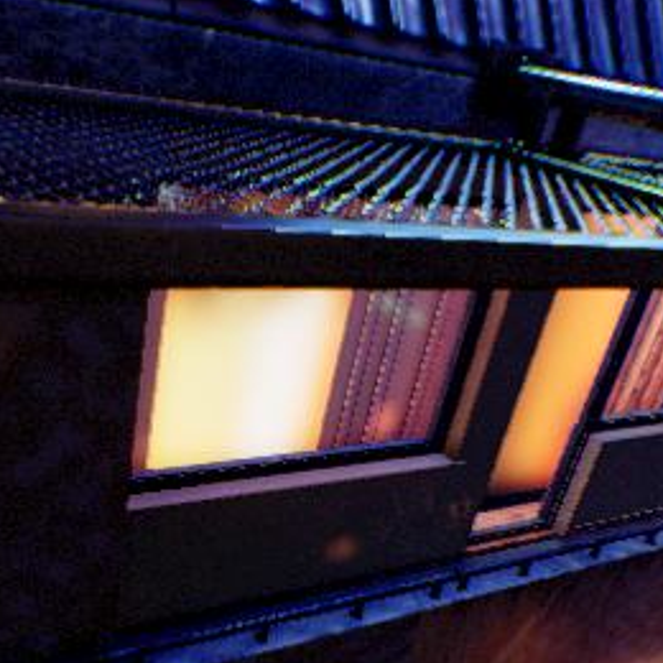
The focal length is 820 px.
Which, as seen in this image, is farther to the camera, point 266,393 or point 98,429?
point 266,393

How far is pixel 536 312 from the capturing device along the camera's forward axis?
5224 mm

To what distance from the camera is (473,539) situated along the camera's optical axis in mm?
6045

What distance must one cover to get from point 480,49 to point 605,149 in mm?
728

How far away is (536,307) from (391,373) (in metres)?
0.95

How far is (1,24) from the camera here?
1896mm

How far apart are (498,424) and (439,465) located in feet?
1.62

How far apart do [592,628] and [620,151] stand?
2.60m

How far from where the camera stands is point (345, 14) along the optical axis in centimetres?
238

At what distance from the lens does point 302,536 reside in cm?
479

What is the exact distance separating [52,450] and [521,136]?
5.42 ft

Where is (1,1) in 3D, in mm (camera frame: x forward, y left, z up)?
(1883, 716, 681)

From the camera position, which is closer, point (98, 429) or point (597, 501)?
point (98, 429)

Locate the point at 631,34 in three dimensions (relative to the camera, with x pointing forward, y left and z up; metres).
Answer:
(3.19, -1.01, 0.96)

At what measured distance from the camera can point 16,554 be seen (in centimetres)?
233

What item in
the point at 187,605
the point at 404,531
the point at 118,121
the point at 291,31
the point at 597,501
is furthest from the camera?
the point at 597,501

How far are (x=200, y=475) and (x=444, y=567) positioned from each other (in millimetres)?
2232

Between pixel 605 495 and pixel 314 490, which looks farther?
pixel 605 495

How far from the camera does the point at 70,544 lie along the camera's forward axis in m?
2.43

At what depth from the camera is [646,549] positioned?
14.4 ft

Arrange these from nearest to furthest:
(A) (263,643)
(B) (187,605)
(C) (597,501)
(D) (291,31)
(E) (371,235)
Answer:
(E) (371,235)
(D) (291,31)
(A) (263,643)
(B) (187,605)
(C) (597,501)

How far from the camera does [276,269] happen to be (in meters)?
0.98

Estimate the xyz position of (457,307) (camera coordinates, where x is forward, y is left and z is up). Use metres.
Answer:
(5.32, -0.77, 0.09)
